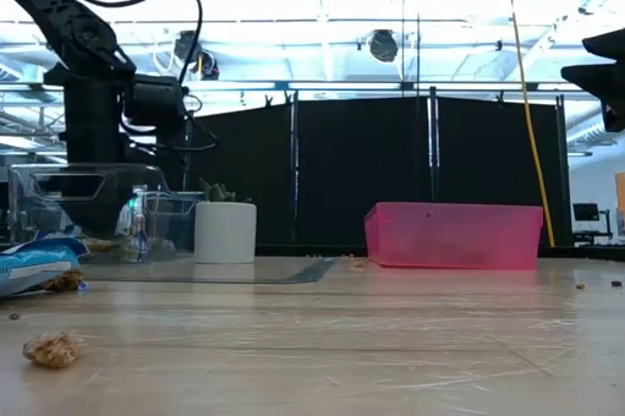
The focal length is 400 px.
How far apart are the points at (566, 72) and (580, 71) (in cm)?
1.3
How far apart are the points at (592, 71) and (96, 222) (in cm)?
56.0
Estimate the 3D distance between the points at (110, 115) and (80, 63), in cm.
7.1
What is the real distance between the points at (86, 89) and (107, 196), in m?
0.13
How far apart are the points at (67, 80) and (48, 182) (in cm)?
13.0
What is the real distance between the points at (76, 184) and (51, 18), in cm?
18.8
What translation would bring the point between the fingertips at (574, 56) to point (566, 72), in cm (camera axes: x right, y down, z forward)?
0.2, 1.0, 1.6
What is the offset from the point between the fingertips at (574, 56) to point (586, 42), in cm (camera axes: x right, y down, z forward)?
-0.1, -0.6, -2.1
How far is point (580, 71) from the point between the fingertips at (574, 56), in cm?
2.4
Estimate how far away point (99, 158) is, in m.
0.47
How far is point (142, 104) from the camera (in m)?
0.50
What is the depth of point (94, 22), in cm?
46.6
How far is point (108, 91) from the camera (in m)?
0.48
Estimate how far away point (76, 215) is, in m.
0.48
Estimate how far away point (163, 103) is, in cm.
51.1
